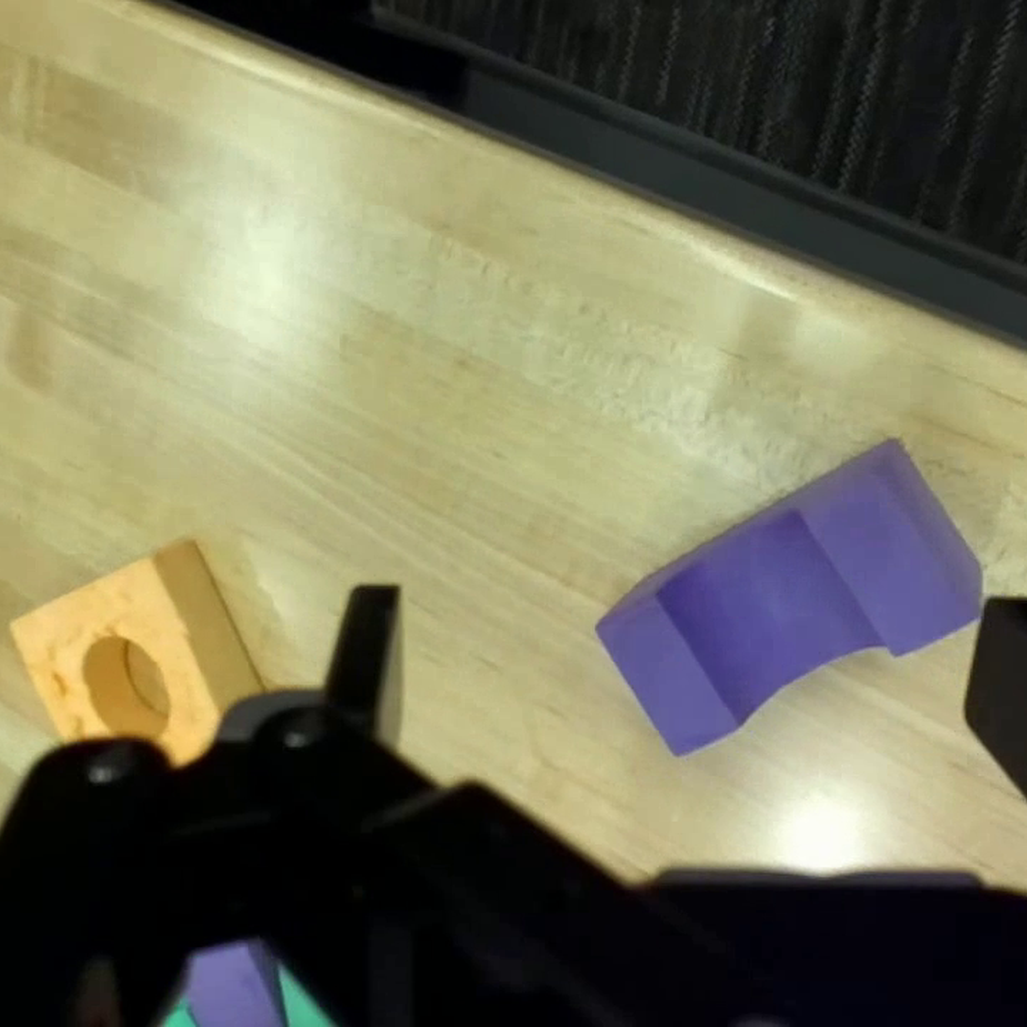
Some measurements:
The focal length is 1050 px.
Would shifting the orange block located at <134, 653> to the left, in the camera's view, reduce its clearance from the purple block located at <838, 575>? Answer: No
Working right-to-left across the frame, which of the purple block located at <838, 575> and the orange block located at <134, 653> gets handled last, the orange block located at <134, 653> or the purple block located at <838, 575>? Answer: The orange block
